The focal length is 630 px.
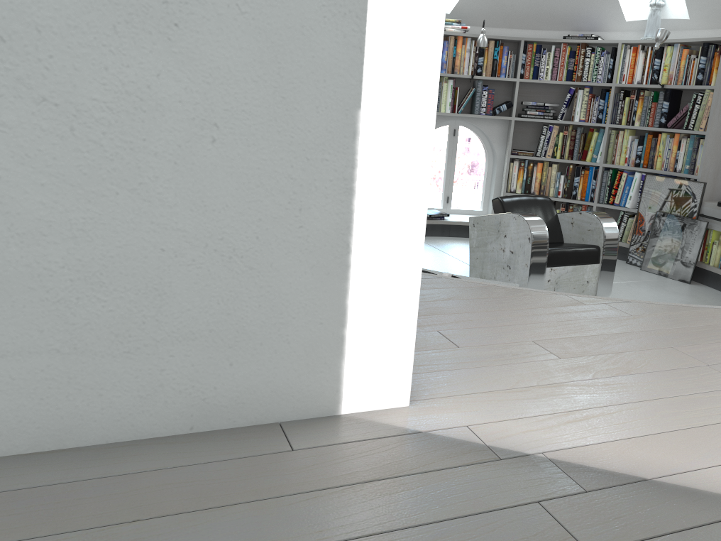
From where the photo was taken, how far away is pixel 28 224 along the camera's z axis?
40.5 inches

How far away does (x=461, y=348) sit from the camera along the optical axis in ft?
5.74

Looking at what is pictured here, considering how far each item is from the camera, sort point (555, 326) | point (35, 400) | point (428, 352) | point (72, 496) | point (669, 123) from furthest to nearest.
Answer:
point (669, 123)
point (555, 326)
point (428, 352)
point (35, 400)
point (72, 496)

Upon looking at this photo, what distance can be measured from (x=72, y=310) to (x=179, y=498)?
37cm

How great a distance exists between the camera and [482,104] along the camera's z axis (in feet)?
20.8

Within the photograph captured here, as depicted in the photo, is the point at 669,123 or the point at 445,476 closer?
the point at 445,476

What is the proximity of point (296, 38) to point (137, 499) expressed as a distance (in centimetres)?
82

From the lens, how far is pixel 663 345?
188cm

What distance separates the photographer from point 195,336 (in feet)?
3.88

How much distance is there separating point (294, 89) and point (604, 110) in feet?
18.7

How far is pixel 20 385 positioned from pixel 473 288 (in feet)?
5.26

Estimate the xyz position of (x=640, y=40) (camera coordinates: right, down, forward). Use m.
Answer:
(2.57, -2.11, 5.71)

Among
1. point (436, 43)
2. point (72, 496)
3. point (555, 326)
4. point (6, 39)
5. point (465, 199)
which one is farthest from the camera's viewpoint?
point (465, 199)

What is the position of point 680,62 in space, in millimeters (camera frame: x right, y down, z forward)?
(2834, -1846, 5523)

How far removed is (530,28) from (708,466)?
600 centimetres

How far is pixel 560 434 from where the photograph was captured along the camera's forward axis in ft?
4.34

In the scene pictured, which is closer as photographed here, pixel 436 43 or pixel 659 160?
pixel 436 43

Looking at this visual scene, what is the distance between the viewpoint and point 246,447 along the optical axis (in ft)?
3.92

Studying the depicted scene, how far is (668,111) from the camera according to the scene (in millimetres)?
5683

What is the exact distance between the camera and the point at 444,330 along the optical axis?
1.88 metres

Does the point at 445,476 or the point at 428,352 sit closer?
the point at 445,476

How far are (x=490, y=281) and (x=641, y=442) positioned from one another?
1.82 meters

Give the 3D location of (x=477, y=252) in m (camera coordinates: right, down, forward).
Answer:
(0.89, -0.14, 4.74)
